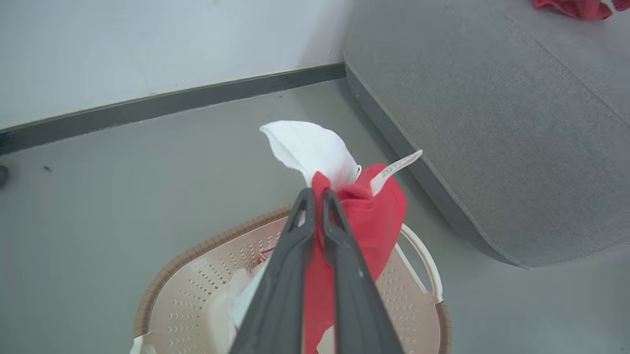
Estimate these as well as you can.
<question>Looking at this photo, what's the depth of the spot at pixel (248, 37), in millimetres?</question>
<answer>about 442 mm</answer>
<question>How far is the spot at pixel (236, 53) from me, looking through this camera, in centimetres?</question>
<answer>about 45.5 cm</answer>
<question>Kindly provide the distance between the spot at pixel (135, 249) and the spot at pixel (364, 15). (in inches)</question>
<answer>about 22.0 in</answer>
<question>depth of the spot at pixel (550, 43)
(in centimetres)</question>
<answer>about 25.8 cm</answer>
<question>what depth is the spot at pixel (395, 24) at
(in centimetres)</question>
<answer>about 38.2 cm</answer>
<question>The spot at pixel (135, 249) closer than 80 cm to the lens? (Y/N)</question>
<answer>Y</answer>
